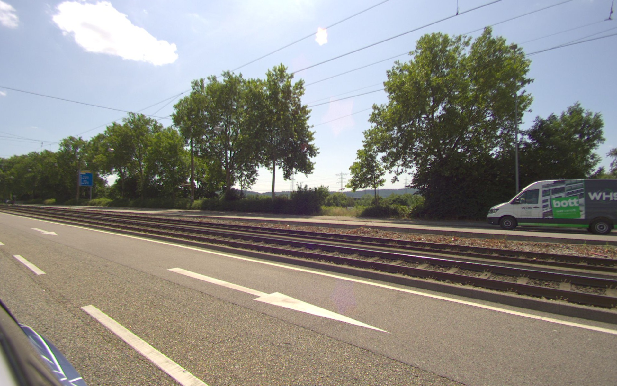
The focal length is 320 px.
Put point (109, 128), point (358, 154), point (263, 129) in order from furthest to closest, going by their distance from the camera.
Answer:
point (109, 128), point (263, 129), point (358, 154)

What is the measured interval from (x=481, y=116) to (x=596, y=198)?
10.7 meters

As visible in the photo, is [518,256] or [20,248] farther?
[20,248]

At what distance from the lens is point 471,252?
9865 millimetres

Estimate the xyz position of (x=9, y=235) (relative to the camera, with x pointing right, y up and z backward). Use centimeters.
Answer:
(-1204, -172, -1311)

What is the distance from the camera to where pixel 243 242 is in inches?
467

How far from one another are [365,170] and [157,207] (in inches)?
1476

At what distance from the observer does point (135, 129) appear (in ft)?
186

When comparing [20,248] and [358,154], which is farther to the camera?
[358,154]

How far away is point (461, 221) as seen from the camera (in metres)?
23.5

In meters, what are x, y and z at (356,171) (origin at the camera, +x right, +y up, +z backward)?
(4.85, 1.77, -29.24)

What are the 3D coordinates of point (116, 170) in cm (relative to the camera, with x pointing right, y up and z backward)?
(-3531, 382, -6052)

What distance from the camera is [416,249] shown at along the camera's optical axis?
9.67 metres

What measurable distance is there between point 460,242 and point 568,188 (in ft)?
28.0

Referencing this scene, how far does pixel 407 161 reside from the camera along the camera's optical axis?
1068 inches

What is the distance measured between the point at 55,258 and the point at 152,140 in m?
49.1

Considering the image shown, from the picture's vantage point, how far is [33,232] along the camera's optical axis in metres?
14.1

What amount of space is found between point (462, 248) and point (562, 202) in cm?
938

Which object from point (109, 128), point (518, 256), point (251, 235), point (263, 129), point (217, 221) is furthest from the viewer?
point (109, 128)

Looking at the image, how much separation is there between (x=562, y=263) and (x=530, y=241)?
10.5 ft

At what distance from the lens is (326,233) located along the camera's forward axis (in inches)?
584

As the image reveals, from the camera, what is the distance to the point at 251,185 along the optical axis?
138ft

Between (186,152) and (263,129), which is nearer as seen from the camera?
(263,129)
